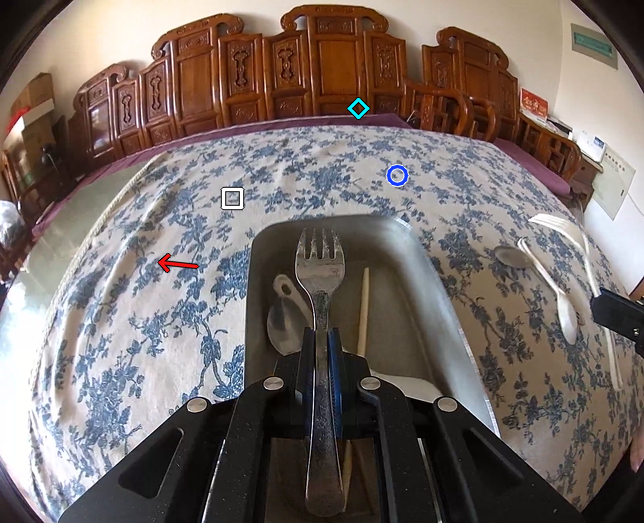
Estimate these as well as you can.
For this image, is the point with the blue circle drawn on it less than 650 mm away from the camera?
Yes.
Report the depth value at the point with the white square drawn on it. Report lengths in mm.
Roughly 317 mm.
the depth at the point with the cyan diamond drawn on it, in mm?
Roughly 1004 mm.
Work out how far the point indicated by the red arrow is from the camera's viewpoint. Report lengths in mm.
Roughly 240 mm.
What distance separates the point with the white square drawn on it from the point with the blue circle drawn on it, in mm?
Roughly 251 mm.
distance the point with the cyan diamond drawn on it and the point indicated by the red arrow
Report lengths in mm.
Roughly 1159 mm.
